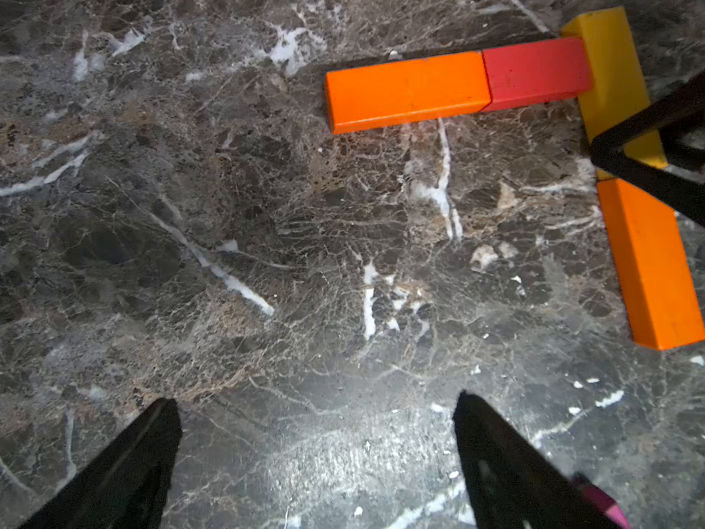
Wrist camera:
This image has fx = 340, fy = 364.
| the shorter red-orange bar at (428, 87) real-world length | 9.0 centimetres. |
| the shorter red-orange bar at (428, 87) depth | 18.5 centimetres. |
